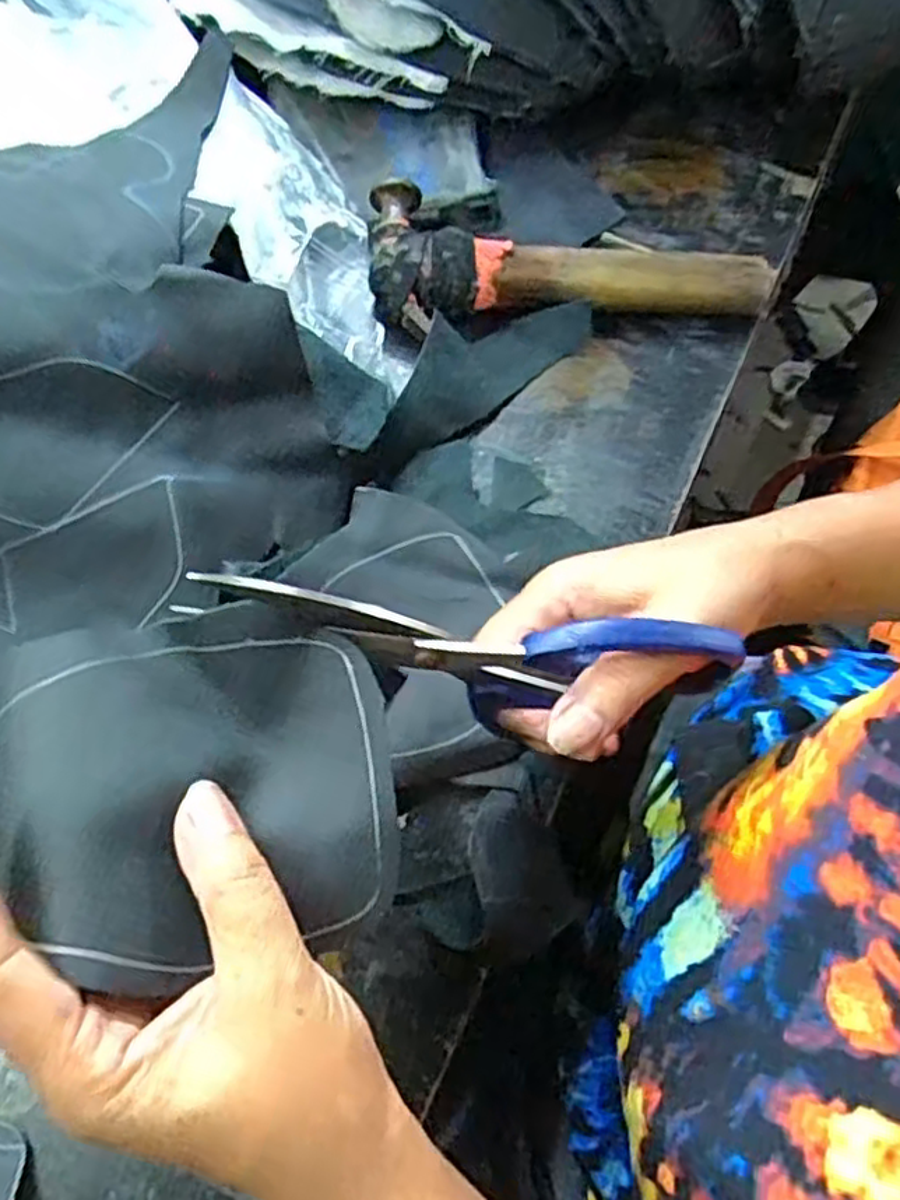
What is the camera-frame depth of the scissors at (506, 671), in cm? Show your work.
Edge pixels: (187, 579), (736, 636)
True size across the line of sight ~ 19.2 cm
Apparent size = sqrt((736 - 187)**2 + (636 - 579)**2) = 552 px
Focal length ~ 860 px
Depth = focal length * true size / apparent size = 860 * 19.2 / 552 = 29.9 cm
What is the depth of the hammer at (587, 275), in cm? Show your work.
Edge pixels: (368, 232), (754, 314)
True size across the line of sight ~ 22.7 cm
Apparent size = sqrt((754 - 368)**2 + (314 - 232)**2) = 395 px
Depth = focal length * true size / apparent size = 860 * 22.7 / 395 = 49.4 cm
